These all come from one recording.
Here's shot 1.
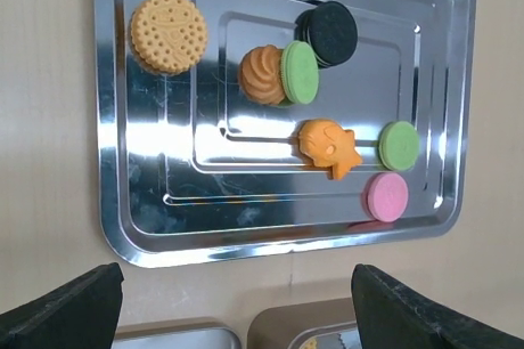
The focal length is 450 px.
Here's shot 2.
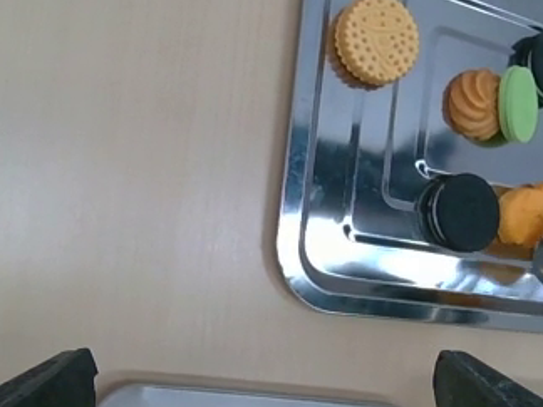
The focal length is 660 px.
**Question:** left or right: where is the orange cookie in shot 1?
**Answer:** left

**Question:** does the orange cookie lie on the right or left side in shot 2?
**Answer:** right

